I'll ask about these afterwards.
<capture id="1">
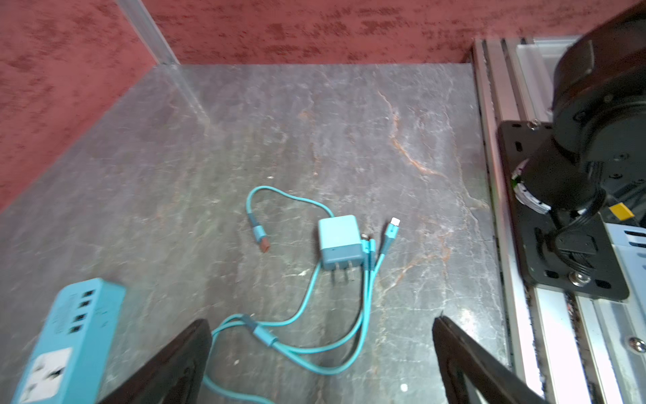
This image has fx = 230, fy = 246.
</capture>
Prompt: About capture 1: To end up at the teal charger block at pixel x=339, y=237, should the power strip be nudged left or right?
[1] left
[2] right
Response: [2]

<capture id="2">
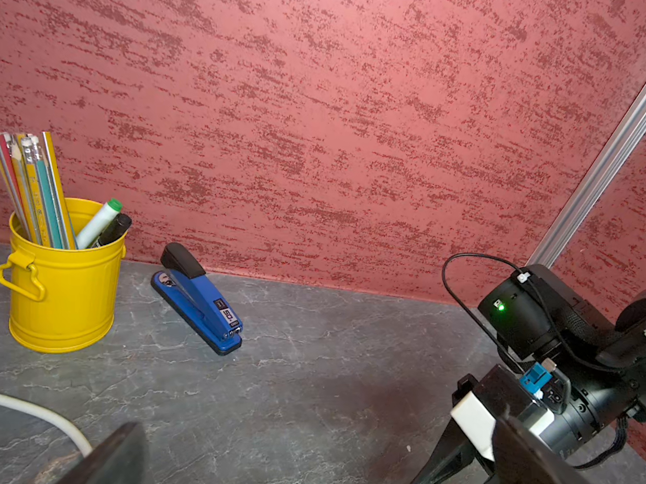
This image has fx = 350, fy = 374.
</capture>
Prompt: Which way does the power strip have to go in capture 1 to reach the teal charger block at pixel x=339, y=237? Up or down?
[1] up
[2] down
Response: [1]

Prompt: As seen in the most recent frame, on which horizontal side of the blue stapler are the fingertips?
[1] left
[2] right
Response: [2]

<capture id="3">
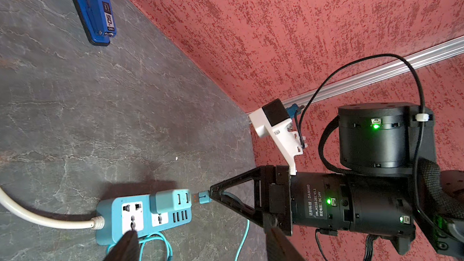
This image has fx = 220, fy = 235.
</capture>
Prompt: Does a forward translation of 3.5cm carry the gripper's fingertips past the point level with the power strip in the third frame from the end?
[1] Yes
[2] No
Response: [2]

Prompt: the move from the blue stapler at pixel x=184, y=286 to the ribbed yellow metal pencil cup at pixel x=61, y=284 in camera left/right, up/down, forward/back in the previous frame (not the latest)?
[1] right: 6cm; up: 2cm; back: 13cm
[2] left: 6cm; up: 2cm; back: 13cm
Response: [2]

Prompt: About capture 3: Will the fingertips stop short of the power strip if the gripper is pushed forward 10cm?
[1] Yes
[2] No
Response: [1]

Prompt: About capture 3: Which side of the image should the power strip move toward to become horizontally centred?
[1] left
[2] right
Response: [2]

